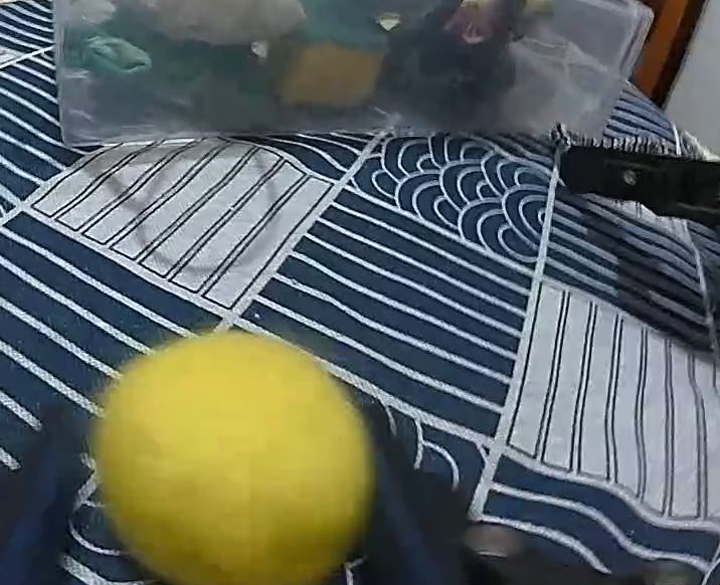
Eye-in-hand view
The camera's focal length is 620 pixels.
Straight-line distance, the spot at pixel (x=88, y=351) to the spot at pixel (x=27, y=410)? Give it in cm. No need to be exact. Answer: 2 cm
is the spot at pixel (x=391, y=265) closer than 40 cm to the camera
Return a boolean. Answer: True
depth of the spot at pixel (x=703, y=551)
Give it in cm. No need to be exact. Answer: 13 cm
Taking the spot at pixel (x=88, y=351) as the reference, how far behind it is the spot at pixel (x=708, y=437) in depth? Give it in cm. No need to be exact. Answer: 3 cm
